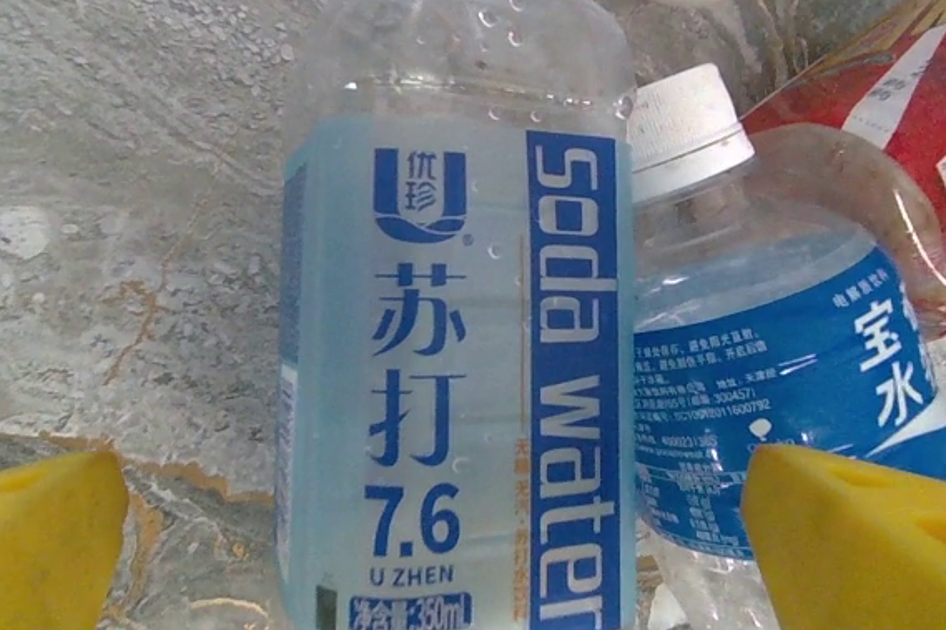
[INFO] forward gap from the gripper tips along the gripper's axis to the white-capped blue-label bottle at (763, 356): 0.8 inches.
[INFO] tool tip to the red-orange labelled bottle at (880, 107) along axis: 2.4 inches.
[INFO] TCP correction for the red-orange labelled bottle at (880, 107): Right by 3.5 inches, up by 1.6 inches.
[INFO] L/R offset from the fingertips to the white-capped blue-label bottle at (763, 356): Right by 2.2 inches.
